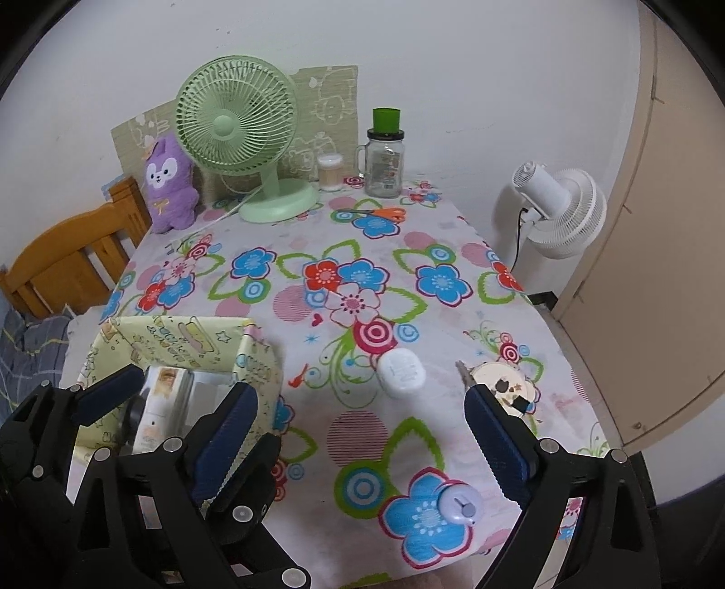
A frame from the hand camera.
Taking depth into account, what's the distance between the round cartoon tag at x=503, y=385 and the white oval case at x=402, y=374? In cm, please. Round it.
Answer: Looks like 11 centimeters.
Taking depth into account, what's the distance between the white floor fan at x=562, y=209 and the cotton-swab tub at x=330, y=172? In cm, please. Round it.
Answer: Looks like 60 centimeters.
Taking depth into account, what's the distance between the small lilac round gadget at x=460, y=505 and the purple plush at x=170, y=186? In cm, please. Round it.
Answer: Looks like 69 centimeters.
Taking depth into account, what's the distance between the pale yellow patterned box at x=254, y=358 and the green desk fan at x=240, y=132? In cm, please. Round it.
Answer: Looks like 33 centimeters.
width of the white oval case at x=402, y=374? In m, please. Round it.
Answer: Close to 0.05 meters.
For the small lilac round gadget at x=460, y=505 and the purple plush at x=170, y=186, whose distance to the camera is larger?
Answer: My answer is the purple plush.
